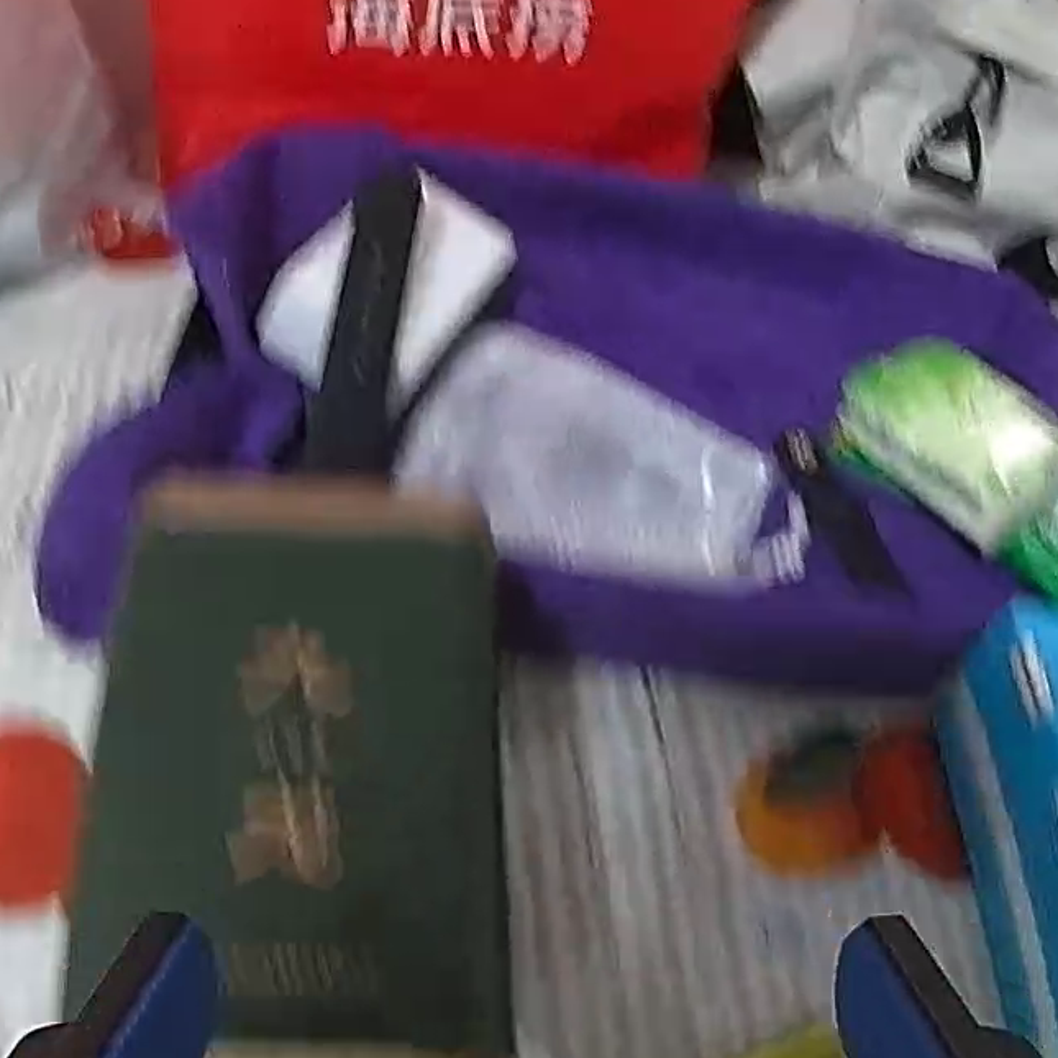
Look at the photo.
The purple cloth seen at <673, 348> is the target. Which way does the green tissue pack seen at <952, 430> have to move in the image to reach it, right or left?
Left.
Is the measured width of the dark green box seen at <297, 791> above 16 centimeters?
No.
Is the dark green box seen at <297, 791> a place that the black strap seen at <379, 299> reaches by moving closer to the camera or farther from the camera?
Closer.
